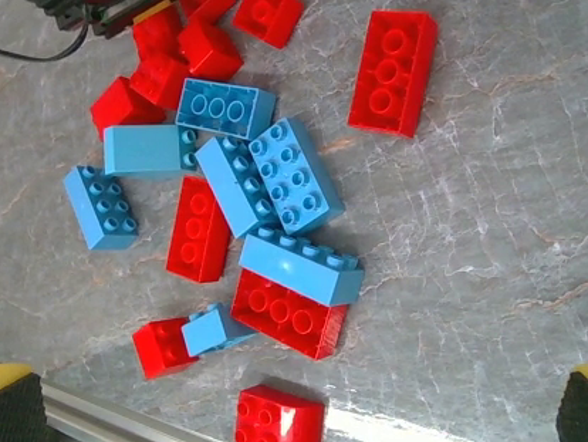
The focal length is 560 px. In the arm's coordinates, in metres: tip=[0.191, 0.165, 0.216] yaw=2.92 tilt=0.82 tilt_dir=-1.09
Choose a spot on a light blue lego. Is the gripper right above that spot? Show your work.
Light blue lego: pixel (108, 223)
Where the gripper would land: (544, 304)
Error right in the picture: about -0.277 m
Error up in the picture: about 0.045 m
Picture right, in the arm's axes = (cos(yaw), sin(yaw)) = (cos(2.92), sin(2.92)) = (-0.976, 0.220)
Picture up, in the arm's axes = (-sin(yaw), cos(yaw)) = (-0.220, -0.976)
Move = error right * picture right + error up * picture up = -0.277 * (-0.976, 0.220) + 0.045 * (-0.220, -0.976) = (0.260, -0.105) m
New position = tip + move = (0.191, 0.165) + (0.260, -0.105) = (0.451, 0.060) m
Length of the move = sqrt(0.260^2 + (-0.105)^2) = 0.280 m
Lined up (within 0.02 m)? 0.280 >= 0.02, so no
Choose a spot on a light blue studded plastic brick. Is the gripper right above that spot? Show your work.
Light blue studded plastic brick: pixel (218, 107)
Where the gripper would land: (544, 304)
Error right in the picture: about -0.187 m
Error up in the picture: about 0.119 m
Picture right, in the arm's axes = (cos(yaw), sin(yaw)) = (cos(2.92), sin(2.92)) = (-0.976, 0.220)
Picture up, in the arm's axes = (-sin(yaw), cos(yaw)) = (-0.220, -0.976)
Move = error right * picture right + error up * picture up = -0.187 * (-0.976, 0.220) + 0.119 * (-0.220, -0.976) = (0.156, -0.157) m
New position = tip + move = (0.191, 0.165) + (0.156, -0.157) = (0.347, 0.008) m
Length of the move = sqrt(0.156^2 + (-0.157)^2) = 0.221 m
Lined up (within 0.02 m)? 0.221 >= 0.02, so no
